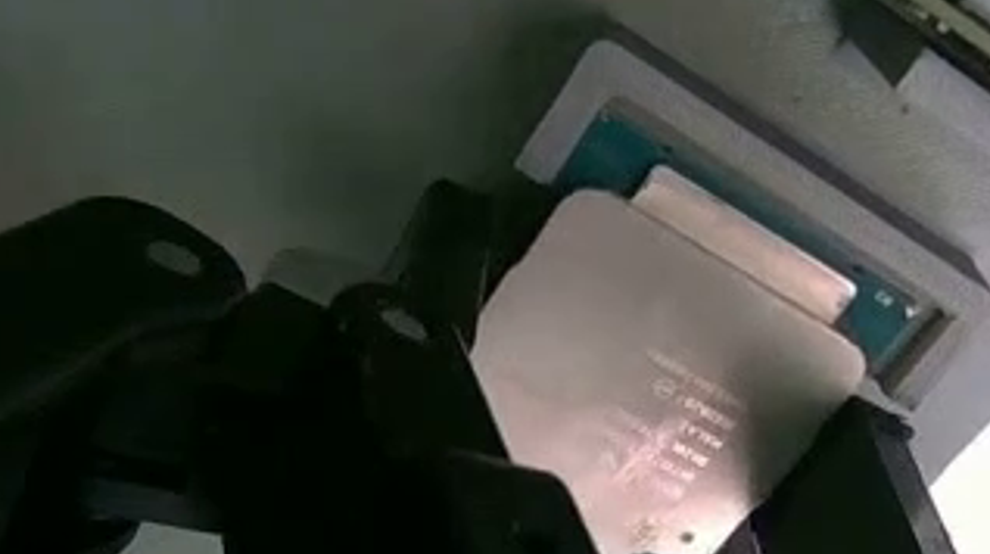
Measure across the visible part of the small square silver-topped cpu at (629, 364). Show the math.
True size ≈ 4.3 cm
Endpoints: (515, 269), (774, 483)
Apparent size = √((774 − 515)² + (483 − 269)²) = 336 px
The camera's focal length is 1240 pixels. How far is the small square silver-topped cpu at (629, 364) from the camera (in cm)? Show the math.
Depth = focal length × true size / apparent size = 1240 × 4.3 / 336 = 15.9 cm
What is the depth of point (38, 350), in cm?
8.8
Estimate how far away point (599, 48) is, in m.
0.131
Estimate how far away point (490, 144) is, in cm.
14.8
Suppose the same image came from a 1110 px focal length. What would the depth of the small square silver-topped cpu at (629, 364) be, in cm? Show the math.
Depth = focal length × true size / apparent size = 1110 × 4.3 / 336 = 14.2 cm
